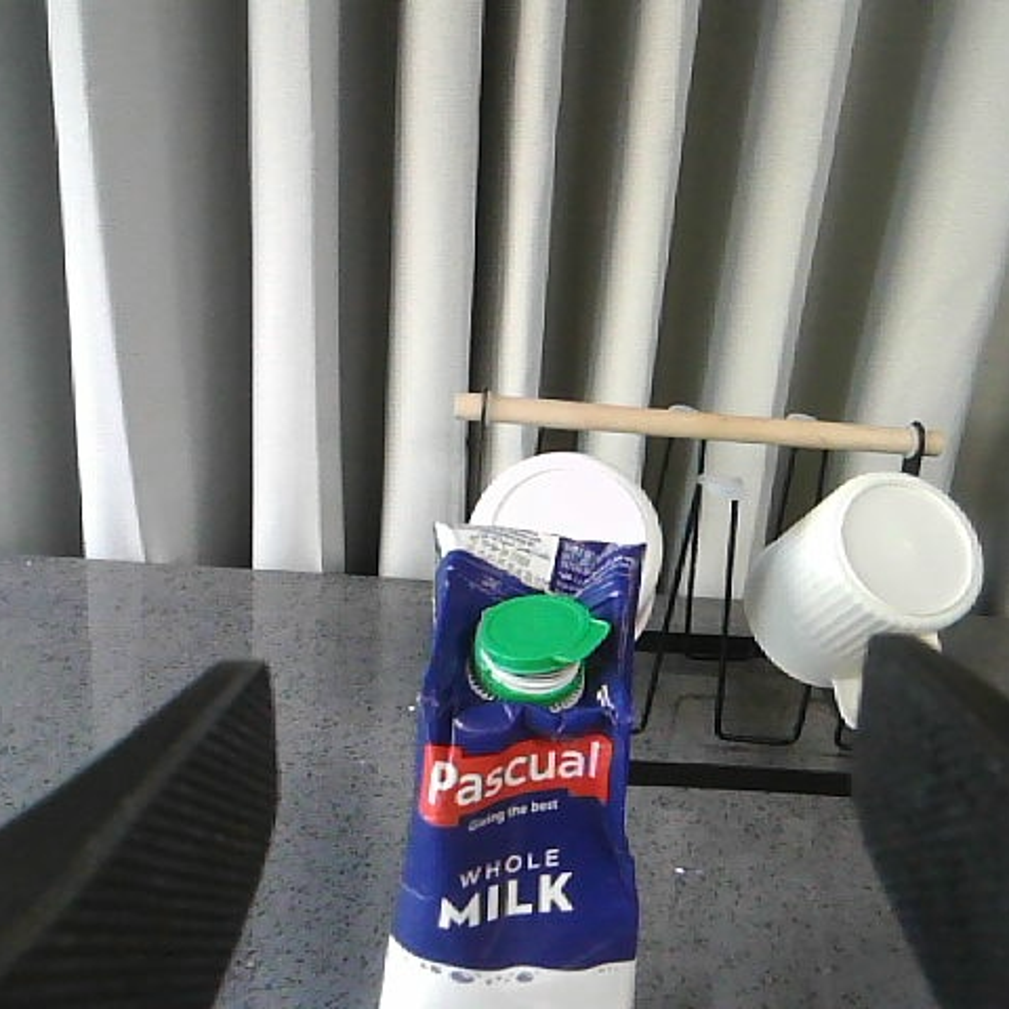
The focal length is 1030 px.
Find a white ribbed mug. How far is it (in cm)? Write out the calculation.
Pixel: (881, 558)
Edge pixels: (753, 633), (966, 515)
Size in pixels = sqrt((966 - 753)**2 + (633 - 515)**2) = 244 px
Physical size ~ 11.7 cm
Distance = focal length * physical size / size in pixels = 1030 * 11.7 / 244 = 49.4 cm
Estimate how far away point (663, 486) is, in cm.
65.3
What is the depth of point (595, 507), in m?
0.453
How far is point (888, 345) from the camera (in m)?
0.658
